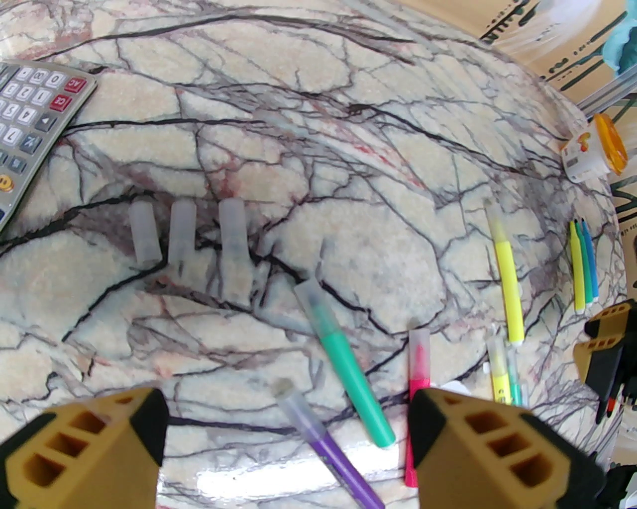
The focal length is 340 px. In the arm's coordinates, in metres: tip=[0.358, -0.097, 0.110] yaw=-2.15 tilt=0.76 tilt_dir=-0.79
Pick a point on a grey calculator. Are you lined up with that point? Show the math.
Grey calculator: at (30, 124)
Going straight down, the gripper lands at: (237, 365)
Gap right in the image ~ -0.161 m
Gap up in the image ~ 0.146 m
Image right, in the arm's axes = (cos(yaw), sin(yaw)) = (cos(-2.15), sin(-2.15)) = (-0.547, -0.837)
Image up, in the arm's axes = (-sin(yaw), cos(yaw)) = (0.837, -0.547)
Move = gap right * image right + gap up * image up = -0.161 * (-0.547, -0.837) + 0.146 * (0.837, -0.547) = (0.210, 0.055) m
Target = tip + move = (0.358, -0.097) + (0.210, 0.055) = (0.568, -0.042) m
Distance to move = sqrt(0.210**2 + 0.055**2) = 0.217 m
Lined up (within 0.02 m)? 0.217 >= 0.02, so no
